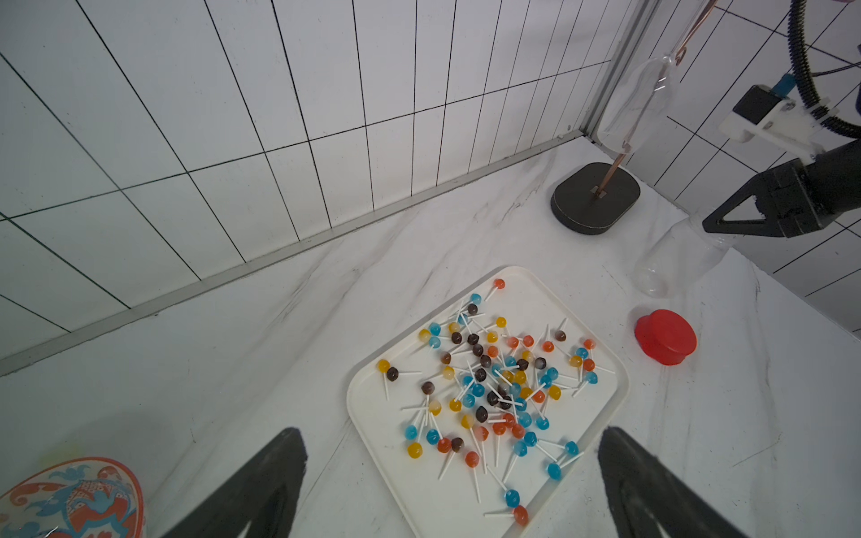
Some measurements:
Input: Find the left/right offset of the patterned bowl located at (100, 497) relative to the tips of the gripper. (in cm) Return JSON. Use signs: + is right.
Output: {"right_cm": -28.0}
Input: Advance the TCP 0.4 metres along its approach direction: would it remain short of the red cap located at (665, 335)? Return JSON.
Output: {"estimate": false}
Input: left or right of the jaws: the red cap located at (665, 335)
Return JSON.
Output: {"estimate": "right"}
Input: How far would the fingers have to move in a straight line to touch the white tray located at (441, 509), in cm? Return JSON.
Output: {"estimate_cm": 26.0}
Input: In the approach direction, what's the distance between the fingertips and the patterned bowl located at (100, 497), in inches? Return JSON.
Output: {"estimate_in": 3.1}
